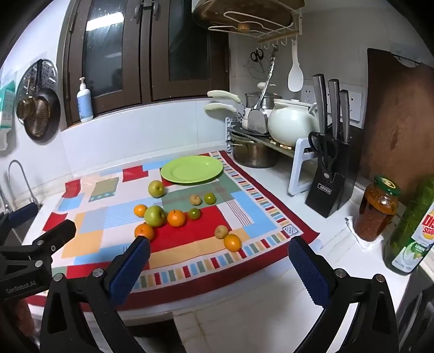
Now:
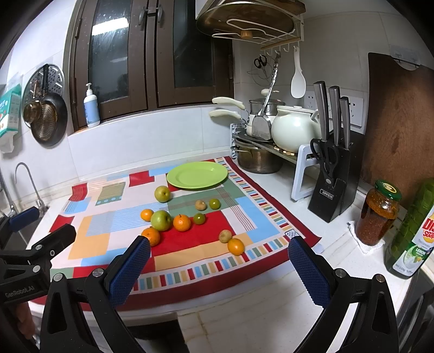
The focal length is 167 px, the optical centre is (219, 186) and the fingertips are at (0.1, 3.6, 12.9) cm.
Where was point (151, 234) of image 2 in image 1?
[145, 230]
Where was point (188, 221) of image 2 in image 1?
[183, 217]
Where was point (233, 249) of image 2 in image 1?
[229, 245]
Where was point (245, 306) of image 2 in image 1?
[243, 305]
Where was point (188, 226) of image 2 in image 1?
[182, 221]
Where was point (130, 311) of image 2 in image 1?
[125, 311]
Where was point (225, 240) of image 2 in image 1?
[221, 236]
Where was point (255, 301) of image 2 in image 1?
[253, 300]
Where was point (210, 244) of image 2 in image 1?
[205, 240]
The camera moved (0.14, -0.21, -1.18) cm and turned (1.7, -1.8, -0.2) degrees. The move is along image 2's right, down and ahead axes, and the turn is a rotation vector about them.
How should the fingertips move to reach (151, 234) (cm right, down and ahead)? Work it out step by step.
In image 1: (145, 230)
Lens distortion: small
Corrected for the turn = (145, 230) rotated by (-1.7, 1.8, 0.2) degrees = (150, 234)
Disparity in x = 150 - 151 = -1 px, too small to triangulate
Estimated depth ≈ 31.6 cm
Right of the camera ≈ -14.2 cm
Down from the camera ≈ 9.9 cm
Offset = (right, down, depth) - fingertips = (-14.2, 9.9, 31.6) - (0.1, 3.6, 12.9) = (-14.3, 6.3, 18.7) cm
Would closing now pinch that exact spot? no
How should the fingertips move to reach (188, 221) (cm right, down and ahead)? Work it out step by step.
In image 1: (183, 217)
Lens distortion: small
Corrected for the turn = (183, 217) rotated by (-1.7, 1.8, 0.2) degrees = (188, 222)
Disparity in y = 222 - 221 = 1 px, too small to triangulate
Estimated depth ≈ 36.4 cm
Right of the camera ≈ -6.9 cm
Down from the camera ≈ 7.9 cm
Offset = (right, down, depth) - fingertips = (-6.9, 7.9, 36.4) - (0.1, 3.6, 12.9) = (-7.0, 4.3, 23.5) cm
Would closing now pinch that exact spot? no
